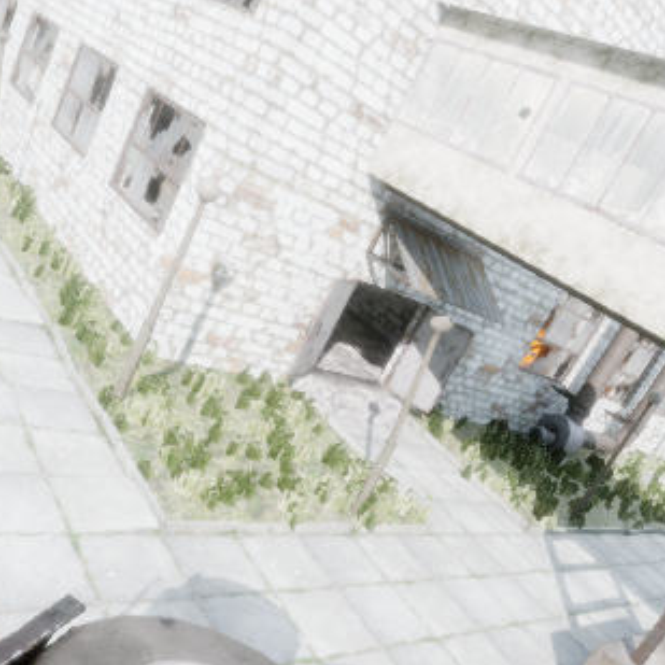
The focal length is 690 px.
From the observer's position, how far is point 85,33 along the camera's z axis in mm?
17331

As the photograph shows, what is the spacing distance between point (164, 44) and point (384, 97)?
15.2ft

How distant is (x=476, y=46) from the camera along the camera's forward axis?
458 inches

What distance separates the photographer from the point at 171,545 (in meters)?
7.62

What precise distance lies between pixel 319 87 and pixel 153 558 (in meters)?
7.94

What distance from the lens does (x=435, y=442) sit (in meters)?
15.1

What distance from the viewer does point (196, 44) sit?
13047mm

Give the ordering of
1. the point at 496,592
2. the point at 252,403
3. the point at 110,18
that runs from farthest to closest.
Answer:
1. the point at 110,18
2. the point at 252,403
3. the point at 496,592

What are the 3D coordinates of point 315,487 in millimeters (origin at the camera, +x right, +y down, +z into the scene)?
(-231, 2449, 10580)

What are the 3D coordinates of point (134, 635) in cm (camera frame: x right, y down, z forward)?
(-72, 112, 249)

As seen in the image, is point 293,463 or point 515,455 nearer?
point 293,463

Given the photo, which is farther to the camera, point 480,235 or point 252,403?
point 252,403

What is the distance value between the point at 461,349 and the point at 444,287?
8.06 feet

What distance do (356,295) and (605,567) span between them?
11827mm

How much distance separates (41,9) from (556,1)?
1398 cm

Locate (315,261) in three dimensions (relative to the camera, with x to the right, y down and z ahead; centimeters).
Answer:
(-27, -128, 1329)

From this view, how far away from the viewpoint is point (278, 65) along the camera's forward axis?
11.2 metres

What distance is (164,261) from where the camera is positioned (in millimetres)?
12320

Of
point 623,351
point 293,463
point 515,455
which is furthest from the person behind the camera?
point 623,351

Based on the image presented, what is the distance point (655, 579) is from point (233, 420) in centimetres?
993

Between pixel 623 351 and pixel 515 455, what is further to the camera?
pixel 623 351

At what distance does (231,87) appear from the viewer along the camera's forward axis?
38.9 feet

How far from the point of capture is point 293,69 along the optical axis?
1133 cm
